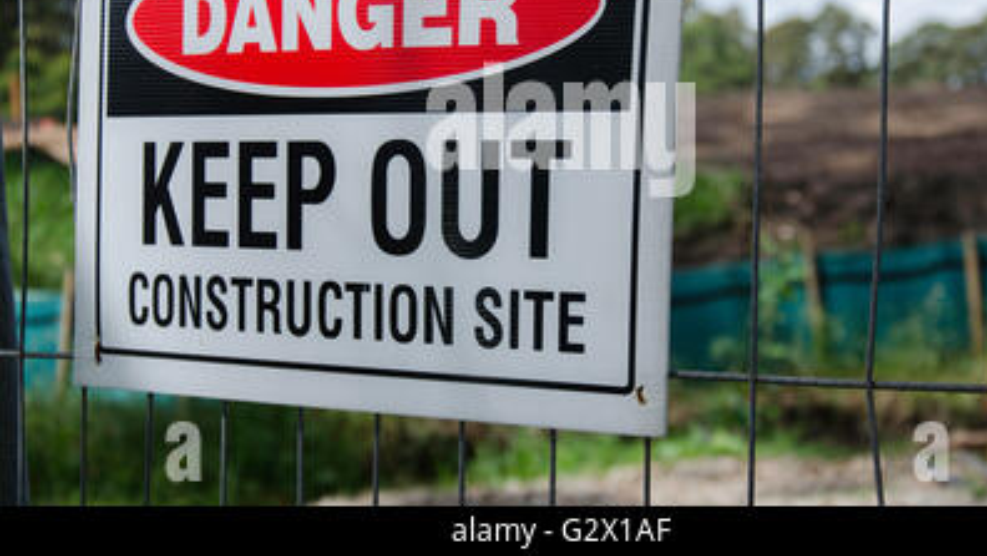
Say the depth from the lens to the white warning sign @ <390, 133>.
From the lens, the white warning sign @ <390, 133> is about 1373 mm away.
